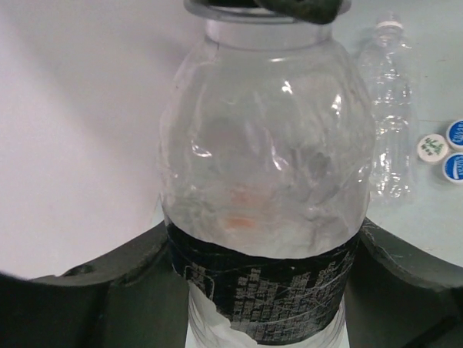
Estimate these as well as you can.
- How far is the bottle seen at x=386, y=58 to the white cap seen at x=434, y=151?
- ~5.3 inches
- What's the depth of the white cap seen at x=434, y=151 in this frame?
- ~12.9 inches
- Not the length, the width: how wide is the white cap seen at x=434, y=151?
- ~1.2 inches
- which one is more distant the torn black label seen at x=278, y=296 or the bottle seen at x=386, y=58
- the bottle
